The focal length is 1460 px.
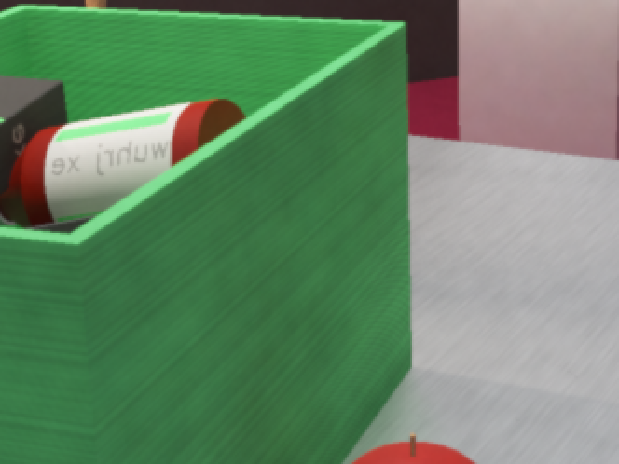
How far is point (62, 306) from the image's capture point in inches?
20.80

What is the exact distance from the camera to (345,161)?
77.1 cm

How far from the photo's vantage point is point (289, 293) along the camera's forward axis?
2.340 ft

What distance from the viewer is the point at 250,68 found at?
0.885 meters

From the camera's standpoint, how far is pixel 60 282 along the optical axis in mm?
525

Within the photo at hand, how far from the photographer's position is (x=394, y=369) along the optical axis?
2.912ft

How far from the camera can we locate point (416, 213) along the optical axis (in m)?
1.194

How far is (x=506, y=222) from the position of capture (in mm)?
1165
